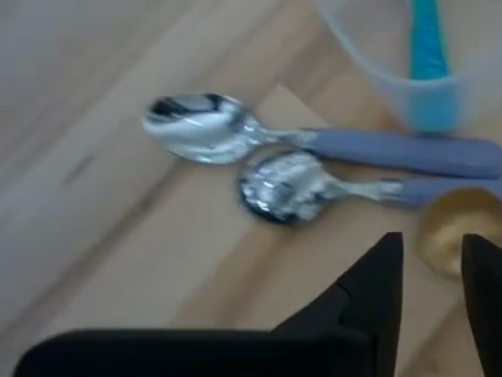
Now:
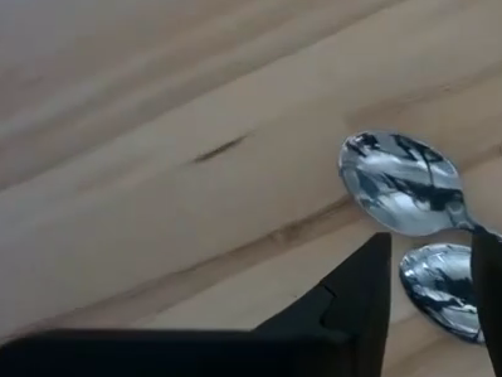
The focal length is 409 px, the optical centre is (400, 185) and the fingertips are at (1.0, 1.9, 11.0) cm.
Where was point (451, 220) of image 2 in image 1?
[252, 138]
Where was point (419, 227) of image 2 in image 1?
[236, 154]
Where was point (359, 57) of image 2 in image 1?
[160, 63]
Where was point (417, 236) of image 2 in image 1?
[237, 161]
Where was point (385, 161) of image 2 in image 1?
[194, 117]
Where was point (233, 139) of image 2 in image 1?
[81, 160]
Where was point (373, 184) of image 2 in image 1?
[185, 137]
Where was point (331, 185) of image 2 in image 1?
[165, 157]
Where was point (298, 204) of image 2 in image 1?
[145, 181]
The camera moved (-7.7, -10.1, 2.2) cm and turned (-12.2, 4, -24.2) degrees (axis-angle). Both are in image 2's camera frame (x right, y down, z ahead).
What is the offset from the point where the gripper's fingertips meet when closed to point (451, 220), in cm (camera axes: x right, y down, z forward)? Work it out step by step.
In image 1: (252, 138)
Lens distortion: small
With the camera's turn undone = (252, 138) rotated by (12.2, -4, 24.2) degrees = (263, -24)
Parallax in y = -24 - 220 = -244 px
Pixels from centre = -24 - 185 = -209 px
Depth = (focal length · move down - pixels from centre · move ahead) / parallax = (409 · (-10.1) - (-209) · 2.2) / (-244) = (-4130.9 - (-459.8)) / (-244) = -3671.1 / (-244) = 15.0 cm
Right of the camera = (x - centre x) · depth / focal length = (451 - 400) · 15.0 / 409 = 1.9 cm
Down from the camera = (y - centre y) · depth / focal length = (220 - 185) · 15.0 / 409 = 1.3 cm
Offset = (right, down, depth) - fingertips = (1.9, 1.3, 15.0) - (1.0, 1.9, 11.0) = (0.9, -0.6, 4.0) cm
Is that point where the fingertips would close? no
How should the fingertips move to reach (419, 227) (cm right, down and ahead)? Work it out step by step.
In image 1: (236, 154)
Lens distortion: small
With the camera's turn undone = (236, 154) rotated by (12.2, -4, 24.2) degrees = (241, -14)
Parallax in y = -14 - 227 = -241 px
Pixels from centre = -14 - 185 = -199 px
Depth = (focal length · move down - pixels from centre · move ahead) / parallax = (409 · (-10.1) - (-199) · 2.2) / (-241) = (-4130.9 - (-437.8)) / (-241) = -3693.1 / (-241) = 15.3 cm
Right of the camera = (x - centre x) · depth / focal length = (419 - 400) · 15.3 / 409 = 0.7 cm
Down from the camera = (y - centre y) · depth / focal length = (227 - 185) · 15.3 / 409 = 1.6 cm
Offset = (right, down, depth) - fingertips = (0.7, 1.6, 15.3) - (1.0, 1.9, 11.0) = (-0.3, -0.3, 4.3) cm
Is that point where the fingertips would close? no
